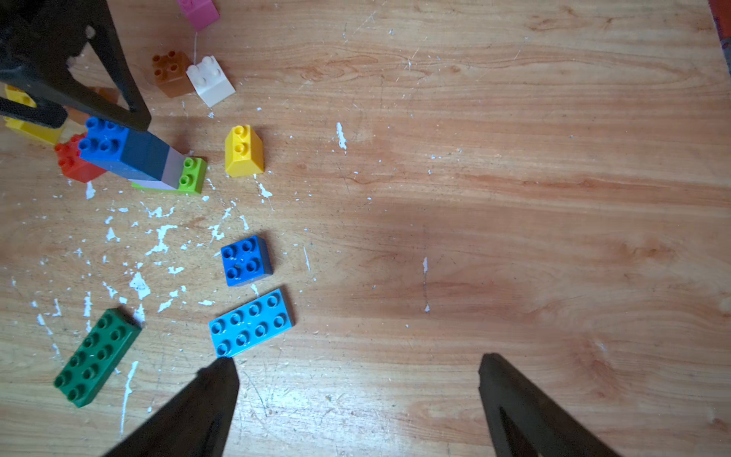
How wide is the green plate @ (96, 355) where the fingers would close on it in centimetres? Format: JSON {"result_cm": 3}
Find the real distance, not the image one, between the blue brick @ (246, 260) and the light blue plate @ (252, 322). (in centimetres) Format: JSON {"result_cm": 5}
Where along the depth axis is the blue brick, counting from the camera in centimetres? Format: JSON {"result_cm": 21}
